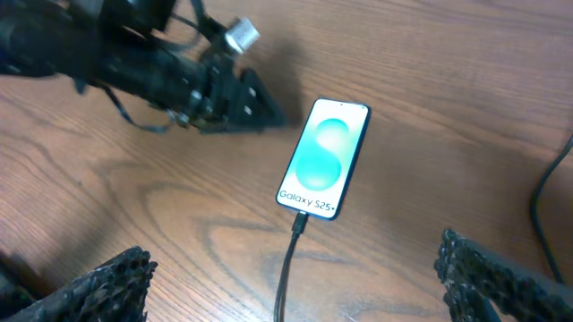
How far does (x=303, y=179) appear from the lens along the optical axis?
1.140 ft

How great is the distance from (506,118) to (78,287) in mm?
418

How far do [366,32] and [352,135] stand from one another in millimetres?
190

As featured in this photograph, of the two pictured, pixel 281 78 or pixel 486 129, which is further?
pixel 281 78

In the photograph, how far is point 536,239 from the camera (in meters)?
0.277

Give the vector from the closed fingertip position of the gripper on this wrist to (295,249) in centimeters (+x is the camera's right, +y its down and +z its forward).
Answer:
(1.4, 6.6, 22.8)

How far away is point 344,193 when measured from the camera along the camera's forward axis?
336 millimetres

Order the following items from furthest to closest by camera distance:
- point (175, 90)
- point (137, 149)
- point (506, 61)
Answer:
1. point (137, 149)
2. point (506, 61)
3. point (175, 90)

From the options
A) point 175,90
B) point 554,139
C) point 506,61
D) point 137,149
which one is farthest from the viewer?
point 137,149

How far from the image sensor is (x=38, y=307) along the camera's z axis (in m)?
0.060

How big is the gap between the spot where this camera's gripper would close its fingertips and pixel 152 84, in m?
0.231

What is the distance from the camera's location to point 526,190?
0.978ft

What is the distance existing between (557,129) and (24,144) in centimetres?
77.4

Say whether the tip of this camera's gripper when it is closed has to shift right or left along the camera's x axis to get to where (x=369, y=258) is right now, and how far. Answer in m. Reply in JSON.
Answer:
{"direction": "right", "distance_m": 0.089}

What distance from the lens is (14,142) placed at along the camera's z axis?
19.97 inches

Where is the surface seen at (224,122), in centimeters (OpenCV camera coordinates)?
(-6.0, -3.8, 29.3)

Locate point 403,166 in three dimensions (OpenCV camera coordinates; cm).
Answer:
(14.0, 0.8, 33.8)

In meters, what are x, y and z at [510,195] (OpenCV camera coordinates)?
(0.237, 0.037, 0.300)

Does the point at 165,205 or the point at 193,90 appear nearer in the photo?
the point at 193,90

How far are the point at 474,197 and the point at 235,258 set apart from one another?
269 mm

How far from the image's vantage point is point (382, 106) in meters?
0.380

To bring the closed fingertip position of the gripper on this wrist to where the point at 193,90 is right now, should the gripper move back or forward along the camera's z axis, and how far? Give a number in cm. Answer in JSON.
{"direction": "forward", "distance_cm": 18.7}

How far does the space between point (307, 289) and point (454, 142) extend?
236mm

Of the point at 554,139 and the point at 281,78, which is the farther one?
the point at 281,78

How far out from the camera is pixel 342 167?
345mm

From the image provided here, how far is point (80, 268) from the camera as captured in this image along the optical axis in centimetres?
36.9

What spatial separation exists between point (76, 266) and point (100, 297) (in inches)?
15.28
